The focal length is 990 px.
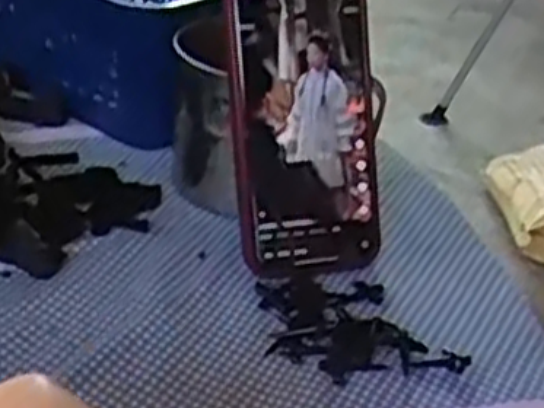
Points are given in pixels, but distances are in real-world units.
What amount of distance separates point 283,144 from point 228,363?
12.7 centimetres

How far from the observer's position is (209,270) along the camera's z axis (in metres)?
0.520

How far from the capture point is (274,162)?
0.523 m

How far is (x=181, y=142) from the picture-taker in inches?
23.21

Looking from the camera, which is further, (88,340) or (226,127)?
(226,127)

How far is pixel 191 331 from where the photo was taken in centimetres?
47.7

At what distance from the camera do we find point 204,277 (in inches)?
20.22

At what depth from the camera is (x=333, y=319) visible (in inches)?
18.95

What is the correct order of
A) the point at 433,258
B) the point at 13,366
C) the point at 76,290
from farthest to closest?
1. the point at 433,258
2. the point at 76,290
3. the point at 13,366

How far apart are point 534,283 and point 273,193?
175.6cm

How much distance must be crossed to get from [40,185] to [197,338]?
0.504 feet

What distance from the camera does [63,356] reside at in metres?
0.457

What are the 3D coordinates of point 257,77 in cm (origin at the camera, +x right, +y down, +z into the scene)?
(-0.8, -6.5, 51.7)

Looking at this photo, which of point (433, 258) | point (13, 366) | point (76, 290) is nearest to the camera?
point (13, 366)

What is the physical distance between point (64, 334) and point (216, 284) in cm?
8.4

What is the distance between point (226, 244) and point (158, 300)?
0.059 meters

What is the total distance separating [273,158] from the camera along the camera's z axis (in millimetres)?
523

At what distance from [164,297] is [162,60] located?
0.548ft

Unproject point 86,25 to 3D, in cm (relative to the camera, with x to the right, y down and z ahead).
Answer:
(-11.7, -11.2, 62.9)

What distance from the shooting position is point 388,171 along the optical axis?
649 mm

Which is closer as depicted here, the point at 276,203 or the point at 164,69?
the point at 276,203

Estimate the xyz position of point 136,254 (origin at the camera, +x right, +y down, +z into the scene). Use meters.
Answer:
(-0.072, 0.027, 0.523)

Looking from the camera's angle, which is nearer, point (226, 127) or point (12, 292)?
point (12, 292)
